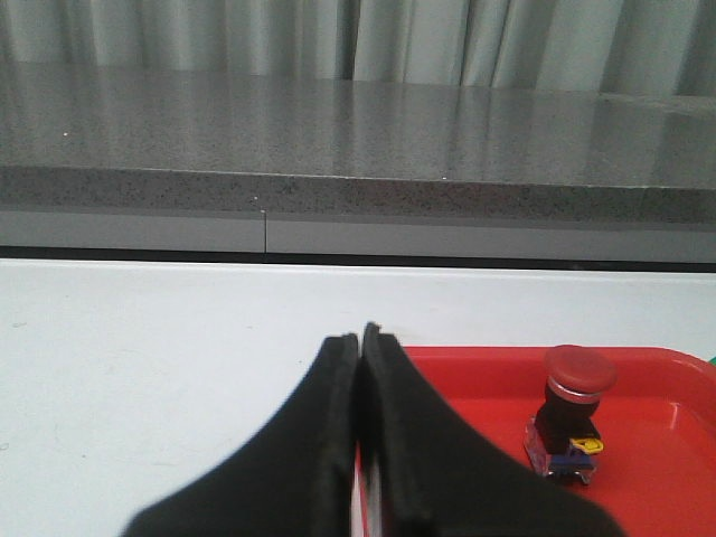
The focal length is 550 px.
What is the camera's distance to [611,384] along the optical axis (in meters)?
0.295

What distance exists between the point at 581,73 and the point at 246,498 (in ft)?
3.573

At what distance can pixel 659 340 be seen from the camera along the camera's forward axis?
0.470 metres

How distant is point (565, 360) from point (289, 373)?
201 millimetres

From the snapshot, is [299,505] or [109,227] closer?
[299,505]

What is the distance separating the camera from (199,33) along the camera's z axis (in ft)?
3.300

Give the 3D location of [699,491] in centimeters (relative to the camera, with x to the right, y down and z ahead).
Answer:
(20.4, 14.8, 32.9)

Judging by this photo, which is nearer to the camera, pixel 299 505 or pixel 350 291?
pixel 299 505

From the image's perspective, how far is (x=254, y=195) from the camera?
535mm

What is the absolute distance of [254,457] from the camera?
71 mm

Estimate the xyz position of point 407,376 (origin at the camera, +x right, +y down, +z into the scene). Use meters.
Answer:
(0.009, 0.024, 0.099)

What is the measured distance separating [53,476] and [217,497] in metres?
0.323

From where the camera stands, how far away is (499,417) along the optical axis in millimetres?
377

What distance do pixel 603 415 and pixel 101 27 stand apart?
0.995 meters

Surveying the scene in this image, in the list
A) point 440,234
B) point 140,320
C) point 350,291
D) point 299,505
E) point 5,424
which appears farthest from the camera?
point 440,234

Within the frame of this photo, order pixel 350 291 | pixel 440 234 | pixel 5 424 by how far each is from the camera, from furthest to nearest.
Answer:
pixel 440 234, pixel 350 291, pixel 5 424

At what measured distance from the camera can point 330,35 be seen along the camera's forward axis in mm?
993

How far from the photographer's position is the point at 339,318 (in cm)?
48.4

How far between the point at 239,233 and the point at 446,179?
215 mm

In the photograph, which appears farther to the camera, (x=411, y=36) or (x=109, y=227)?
(x=411, y=36)

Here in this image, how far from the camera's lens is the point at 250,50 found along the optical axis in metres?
1.016

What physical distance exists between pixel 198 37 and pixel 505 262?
2.390ft

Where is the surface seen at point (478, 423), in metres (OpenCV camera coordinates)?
(0.081, 0.121, 0.372)
